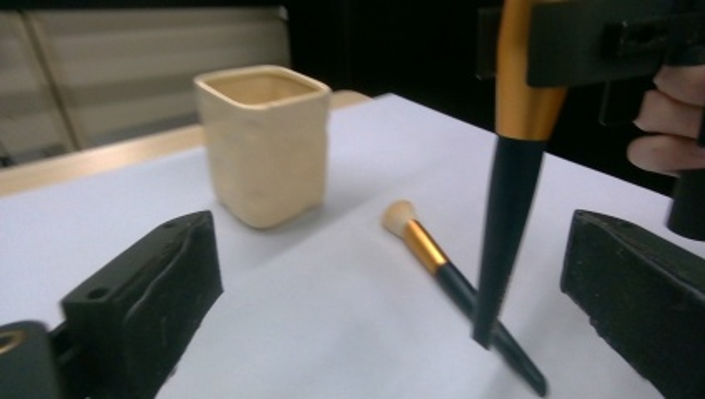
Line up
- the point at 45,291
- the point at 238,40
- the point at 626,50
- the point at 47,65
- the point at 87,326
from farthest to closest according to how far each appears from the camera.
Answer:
the point at 238,40 → the point at 47,65 → the point at 45,291 → the point at 626,50 → the point at 87,326

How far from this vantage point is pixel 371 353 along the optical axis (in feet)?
0.71

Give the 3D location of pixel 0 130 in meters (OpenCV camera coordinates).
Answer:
(-1.085, -0.214, 1.106)

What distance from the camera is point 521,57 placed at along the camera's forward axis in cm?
11.0

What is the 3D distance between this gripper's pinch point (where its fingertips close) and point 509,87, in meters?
0.06

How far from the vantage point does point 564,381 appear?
21.2cm

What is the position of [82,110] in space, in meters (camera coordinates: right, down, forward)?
(-0.942, -0.311, 1.244)

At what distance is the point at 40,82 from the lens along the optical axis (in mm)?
1126

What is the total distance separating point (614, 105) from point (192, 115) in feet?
5.36

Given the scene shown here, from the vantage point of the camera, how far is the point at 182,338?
7.4cm

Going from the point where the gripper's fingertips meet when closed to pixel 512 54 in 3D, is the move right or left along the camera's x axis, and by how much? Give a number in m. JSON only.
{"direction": "right", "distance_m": 0.040}

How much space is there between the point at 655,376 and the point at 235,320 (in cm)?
21.1

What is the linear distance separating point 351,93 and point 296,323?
0.52 metres

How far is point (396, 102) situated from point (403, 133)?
0.407 feet

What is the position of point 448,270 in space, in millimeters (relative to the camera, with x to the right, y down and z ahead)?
(68, 50, 258)

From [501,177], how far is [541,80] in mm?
37

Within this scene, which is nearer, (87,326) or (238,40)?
(87,326)

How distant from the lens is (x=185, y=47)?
139.6 cm

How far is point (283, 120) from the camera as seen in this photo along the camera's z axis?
249 millimetres

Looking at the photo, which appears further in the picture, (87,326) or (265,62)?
(265,62)

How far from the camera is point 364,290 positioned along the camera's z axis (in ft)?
0.84

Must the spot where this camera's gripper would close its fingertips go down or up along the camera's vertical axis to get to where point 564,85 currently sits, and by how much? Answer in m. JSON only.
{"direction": "up", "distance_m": 0.040}

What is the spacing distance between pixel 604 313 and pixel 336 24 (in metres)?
1.36

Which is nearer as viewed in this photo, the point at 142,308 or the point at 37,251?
the point at 142,308

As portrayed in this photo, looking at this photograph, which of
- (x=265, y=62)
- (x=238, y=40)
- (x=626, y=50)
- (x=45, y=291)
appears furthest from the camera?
(x=265, y=62)

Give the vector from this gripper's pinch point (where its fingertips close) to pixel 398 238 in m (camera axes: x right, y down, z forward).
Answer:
(0.029, 0.025, 0.192)

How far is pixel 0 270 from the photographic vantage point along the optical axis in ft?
0.80
